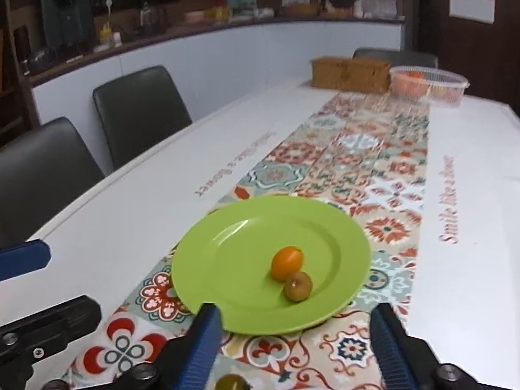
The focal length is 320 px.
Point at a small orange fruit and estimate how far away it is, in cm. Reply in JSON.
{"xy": [286, 262], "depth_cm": 31.9}
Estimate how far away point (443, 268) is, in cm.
33.5
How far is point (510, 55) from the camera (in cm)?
166.0
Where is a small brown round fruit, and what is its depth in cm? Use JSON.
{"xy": [298, 285], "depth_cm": 29.7}
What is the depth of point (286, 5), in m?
1.894
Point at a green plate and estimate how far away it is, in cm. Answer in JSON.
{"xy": [222, 259], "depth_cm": 36.1}
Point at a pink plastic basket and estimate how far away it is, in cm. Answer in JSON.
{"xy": [420, 84], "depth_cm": 85.1}
